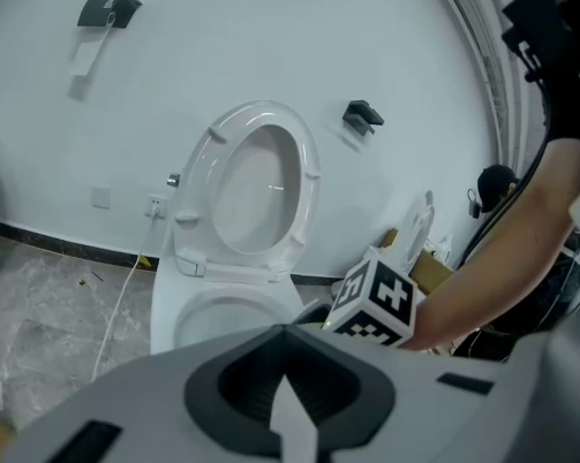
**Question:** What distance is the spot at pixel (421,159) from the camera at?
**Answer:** approx. 43.2in

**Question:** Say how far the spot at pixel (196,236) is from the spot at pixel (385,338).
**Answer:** approx. 15.2in

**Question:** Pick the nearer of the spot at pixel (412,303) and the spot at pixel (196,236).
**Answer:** the spot at pixel (412,303)

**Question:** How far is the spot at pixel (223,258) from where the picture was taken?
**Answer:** approx. 16.0in

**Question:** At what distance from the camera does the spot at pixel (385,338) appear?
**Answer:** approx. 5.2in

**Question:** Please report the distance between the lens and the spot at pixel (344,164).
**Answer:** approx. 34.6in

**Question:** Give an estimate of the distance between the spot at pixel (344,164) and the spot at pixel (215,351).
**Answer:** approx. 38.1in

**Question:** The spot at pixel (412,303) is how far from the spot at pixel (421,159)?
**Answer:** approx. 56.6in

